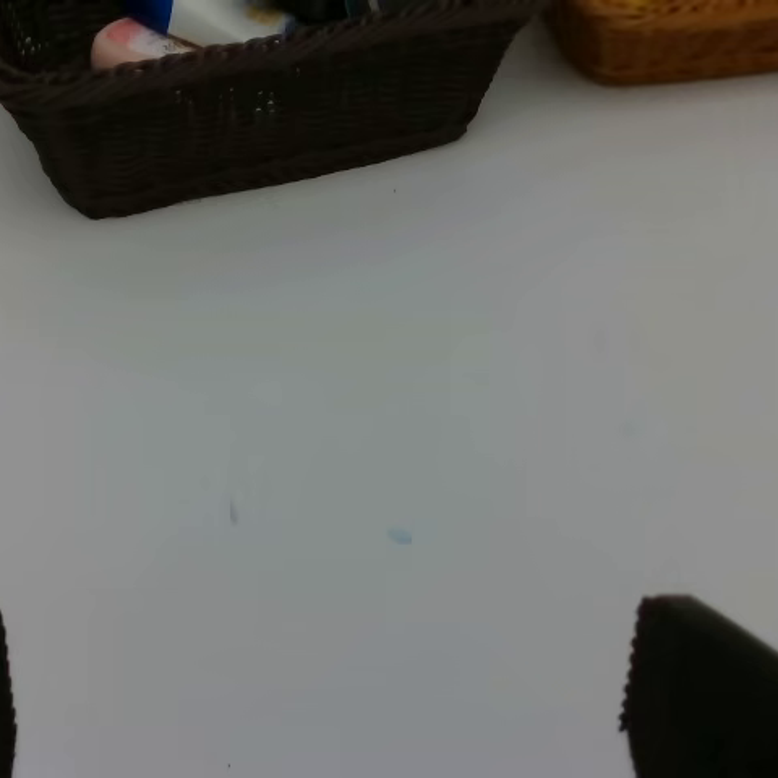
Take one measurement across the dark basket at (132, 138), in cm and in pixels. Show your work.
Physical size ≈ 25.4 cm
Edge pixels: (7, 109), (477, 109)
Apparent size = 477 - 7 = 470 px
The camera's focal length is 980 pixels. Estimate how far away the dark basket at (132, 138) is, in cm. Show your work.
Distance = focal length × physical size / apparent size = 980 × 25.4 / 470 = 53.0 cm
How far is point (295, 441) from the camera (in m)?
0.451
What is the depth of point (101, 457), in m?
0.445
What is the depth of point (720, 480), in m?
0.441
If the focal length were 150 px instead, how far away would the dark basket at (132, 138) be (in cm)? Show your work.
Distance = focal length × physical size / apparent size = 150 × 25.4 / 470 = 8.1 cm
